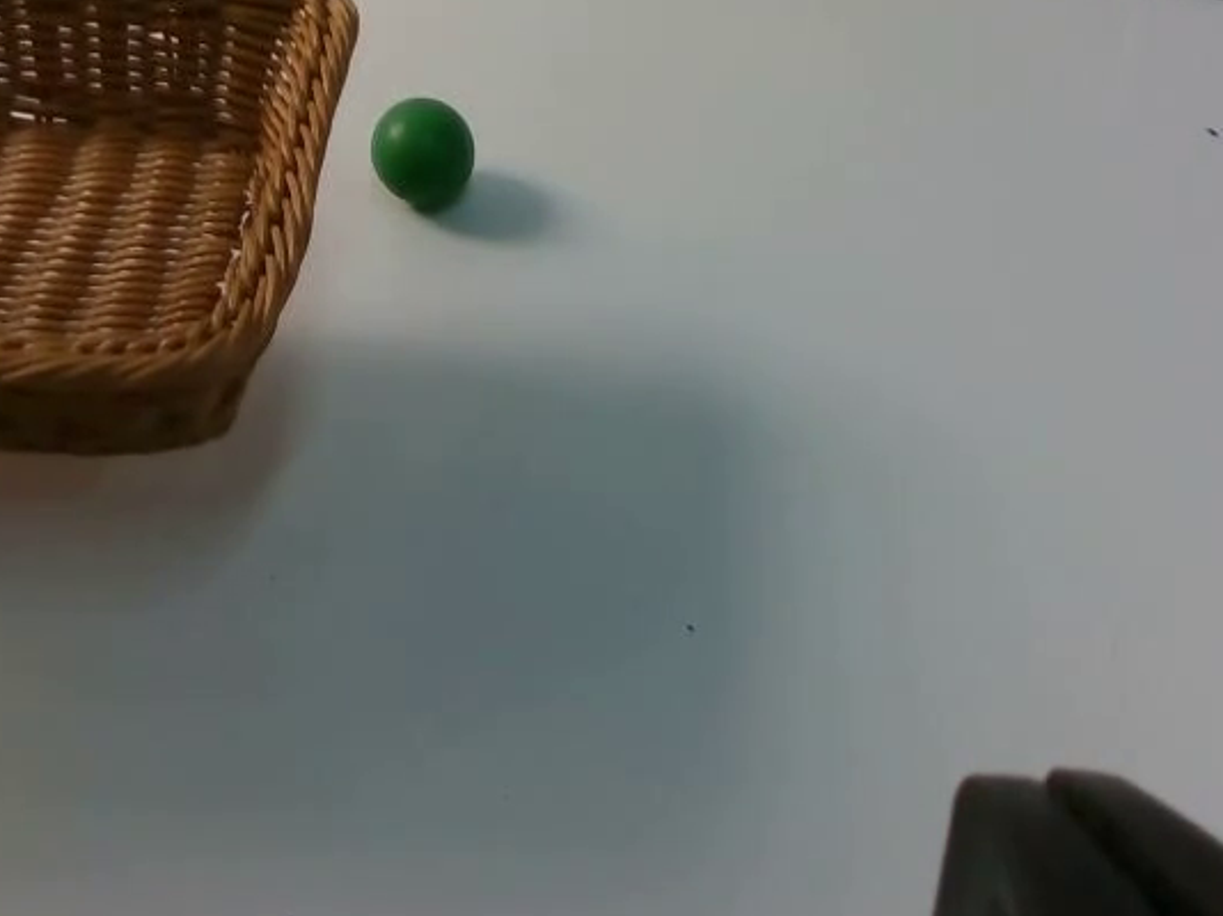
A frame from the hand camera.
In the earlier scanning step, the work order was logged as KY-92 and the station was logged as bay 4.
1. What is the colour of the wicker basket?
Brown
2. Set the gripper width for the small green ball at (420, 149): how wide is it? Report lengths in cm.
The breadth of the small green ball at (420, 149) is about 4.3 centimeters.
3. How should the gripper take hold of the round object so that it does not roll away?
It should close slowly and evenly on opposite sides of the object, near its widest part.
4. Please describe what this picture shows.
A woven wicker basket and a small green ball rest on a pale surface, with the dark tips of a gripper visible at the lower right.
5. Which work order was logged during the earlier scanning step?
The work order logged was KY-92.
